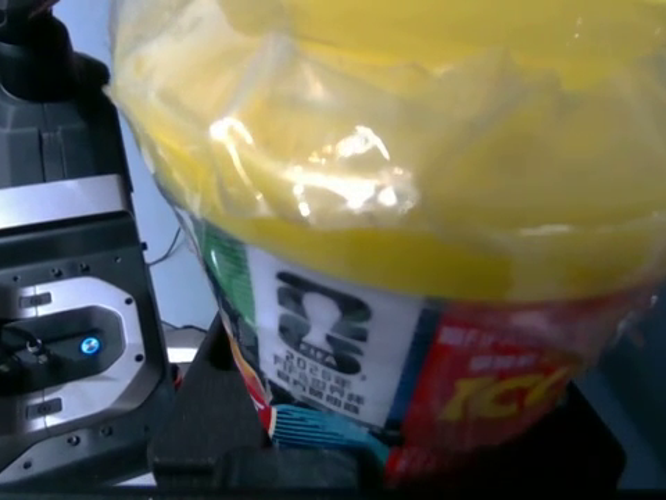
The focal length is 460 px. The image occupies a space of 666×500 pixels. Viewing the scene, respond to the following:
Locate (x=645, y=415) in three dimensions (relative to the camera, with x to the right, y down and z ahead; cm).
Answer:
(18.4, 9.8, 27.1)

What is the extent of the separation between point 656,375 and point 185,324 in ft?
3.618

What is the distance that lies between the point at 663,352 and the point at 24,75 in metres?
0.628

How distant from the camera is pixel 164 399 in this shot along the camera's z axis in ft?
1.301

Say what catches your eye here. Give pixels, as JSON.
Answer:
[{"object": "yellow-lidded can", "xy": [434, 209]}]

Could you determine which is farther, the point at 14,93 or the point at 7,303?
the point at 14,93

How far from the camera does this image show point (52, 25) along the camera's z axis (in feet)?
1.531

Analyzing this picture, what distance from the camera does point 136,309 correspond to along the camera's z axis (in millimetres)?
432

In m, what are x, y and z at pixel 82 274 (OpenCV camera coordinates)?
(-0.254, 0.025, 0.450)

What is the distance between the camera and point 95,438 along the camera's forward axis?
1.201 feet

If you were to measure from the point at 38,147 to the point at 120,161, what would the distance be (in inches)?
3.38

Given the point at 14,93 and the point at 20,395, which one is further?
the point at 14,93

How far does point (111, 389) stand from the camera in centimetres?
38.3

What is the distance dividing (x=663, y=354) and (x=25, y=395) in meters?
0.469

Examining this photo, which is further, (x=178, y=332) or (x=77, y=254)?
(x=178, y=332)

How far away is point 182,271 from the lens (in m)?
1.290

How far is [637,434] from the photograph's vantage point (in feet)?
0.873

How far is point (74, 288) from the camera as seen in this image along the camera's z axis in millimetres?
426
